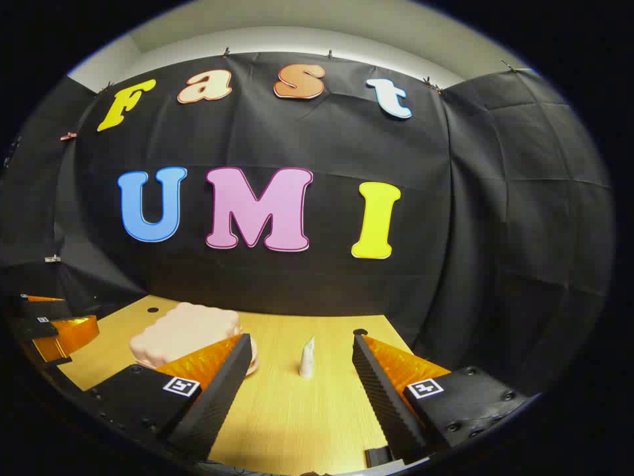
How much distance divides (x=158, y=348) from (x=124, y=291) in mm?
675

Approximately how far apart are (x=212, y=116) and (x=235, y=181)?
30.9 cm

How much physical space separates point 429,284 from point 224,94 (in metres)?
1.21

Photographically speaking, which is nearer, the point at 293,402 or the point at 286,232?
the point at 293,402

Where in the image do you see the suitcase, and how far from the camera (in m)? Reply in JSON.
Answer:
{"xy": [183, 331], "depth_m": 0.371}

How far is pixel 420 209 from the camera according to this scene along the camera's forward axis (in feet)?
2.50

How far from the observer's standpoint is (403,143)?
716 millimetres

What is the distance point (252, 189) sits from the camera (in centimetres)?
64.2

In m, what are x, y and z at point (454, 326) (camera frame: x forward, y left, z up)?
(0.689, -0.596, -0.418)

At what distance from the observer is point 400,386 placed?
0.235 feet

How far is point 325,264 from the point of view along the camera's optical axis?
746mm

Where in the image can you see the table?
[286,410]

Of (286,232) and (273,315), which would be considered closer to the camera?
(286,232)

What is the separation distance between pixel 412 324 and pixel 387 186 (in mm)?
702

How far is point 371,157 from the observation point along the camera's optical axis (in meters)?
0.70

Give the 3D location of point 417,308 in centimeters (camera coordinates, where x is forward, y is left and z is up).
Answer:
(83.2, -46.1, -35.3)

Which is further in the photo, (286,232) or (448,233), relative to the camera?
(448,233)

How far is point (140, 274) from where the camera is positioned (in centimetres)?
64.3

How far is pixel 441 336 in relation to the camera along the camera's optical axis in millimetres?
729
